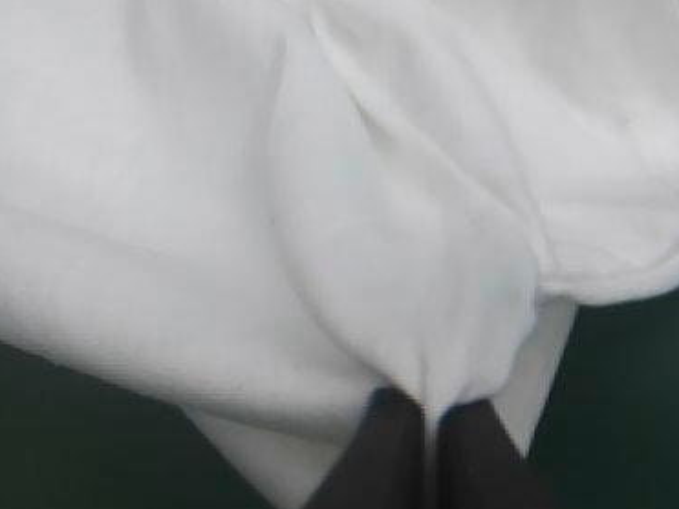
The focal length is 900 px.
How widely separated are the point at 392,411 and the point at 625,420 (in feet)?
0.371

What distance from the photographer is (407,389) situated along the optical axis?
0.118 metres

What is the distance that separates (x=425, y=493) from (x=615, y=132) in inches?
4.36

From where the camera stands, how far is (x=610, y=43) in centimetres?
19.1

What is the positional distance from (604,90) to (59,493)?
0.556 ft

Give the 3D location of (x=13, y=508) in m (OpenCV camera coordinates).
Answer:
(-0.084, 0.065, 0.248)

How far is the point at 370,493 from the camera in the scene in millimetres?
91

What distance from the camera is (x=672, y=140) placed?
18.7 cm

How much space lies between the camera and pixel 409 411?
0.110 meters

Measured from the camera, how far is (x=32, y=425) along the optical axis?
248mm

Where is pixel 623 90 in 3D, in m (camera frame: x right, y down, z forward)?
(0.061, -0.035, 0.190)

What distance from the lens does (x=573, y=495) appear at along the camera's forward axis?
0.206 metres

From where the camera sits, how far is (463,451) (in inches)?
3.90

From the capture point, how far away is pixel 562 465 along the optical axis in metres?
0.208

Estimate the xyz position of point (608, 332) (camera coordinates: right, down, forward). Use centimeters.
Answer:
(6.3, 1.8, 20.8)
